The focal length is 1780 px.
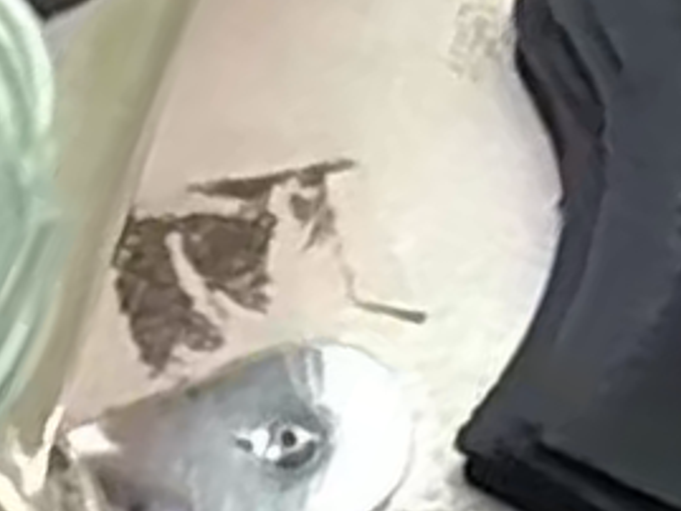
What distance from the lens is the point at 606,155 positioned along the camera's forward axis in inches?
12.12

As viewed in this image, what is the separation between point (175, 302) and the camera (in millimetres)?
326

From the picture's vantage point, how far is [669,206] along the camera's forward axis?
0.30 m

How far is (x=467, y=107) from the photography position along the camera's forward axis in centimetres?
33.9

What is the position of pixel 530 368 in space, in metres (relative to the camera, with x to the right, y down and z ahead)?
(0.032, 0.019, 0.300)

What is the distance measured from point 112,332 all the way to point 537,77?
91 millimetres

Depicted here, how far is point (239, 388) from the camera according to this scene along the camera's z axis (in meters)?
0.32

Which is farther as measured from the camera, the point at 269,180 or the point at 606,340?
the point at 269,180

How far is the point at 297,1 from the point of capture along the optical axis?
0.35 meters

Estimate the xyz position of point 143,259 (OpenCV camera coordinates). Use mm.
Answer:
(-36, 1, 329)

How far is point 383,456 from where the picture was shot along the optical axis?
1.020 ft

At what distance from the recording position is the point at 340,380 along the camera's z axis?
31.8 cm

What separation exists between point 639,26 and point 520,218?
41mm

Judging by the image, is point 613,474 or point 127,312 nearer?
point 613,474

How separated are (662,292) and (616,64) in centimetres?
4.4

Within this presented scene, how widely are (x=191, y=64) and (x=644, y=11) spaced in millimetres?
88

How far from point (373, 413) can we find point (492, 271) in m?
0.03

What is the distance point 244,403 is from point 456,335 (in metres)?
0.04

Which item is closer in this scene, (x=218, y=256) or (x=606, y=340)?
(x=606, y=340)

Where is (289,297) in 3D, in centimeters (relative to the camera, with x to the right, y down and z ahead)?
(-0.9, 0.8, 32.6)

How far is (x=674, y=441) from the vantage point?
284mm
